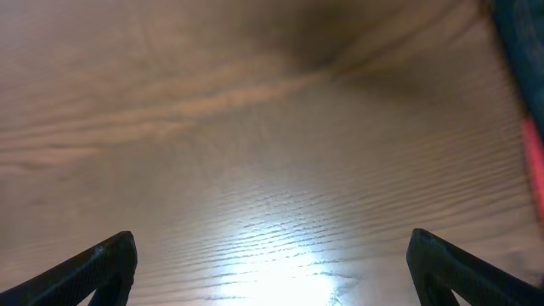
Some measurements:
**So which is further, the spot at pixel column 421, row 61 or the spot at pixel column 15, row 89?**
The spot at pixel column 15, row 89

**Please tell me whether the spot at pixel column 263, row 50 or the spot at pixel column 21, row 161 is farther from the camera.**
The spot at pixel column 21, row 161

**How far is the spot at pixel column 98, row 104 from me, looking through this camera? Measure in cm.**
28.2 centimeters

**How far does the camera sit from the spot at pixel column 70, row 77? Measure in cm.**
28.6 centimeters

